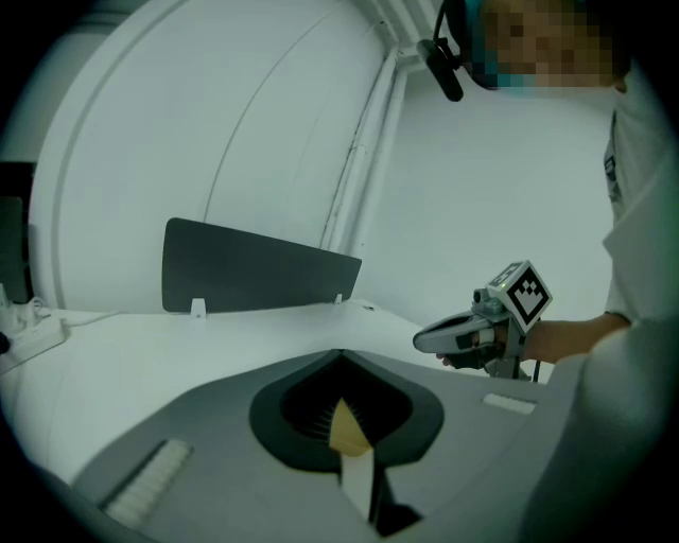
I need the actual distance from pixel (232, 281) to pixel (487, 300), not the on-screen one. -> approximately 21.9in
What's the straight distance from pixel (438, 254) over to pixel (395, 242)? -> approximately 10.3in
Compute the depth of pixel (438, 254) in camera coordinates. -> approximately 31.8in
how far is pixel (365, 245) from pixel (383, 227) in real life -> approximately 7.7in
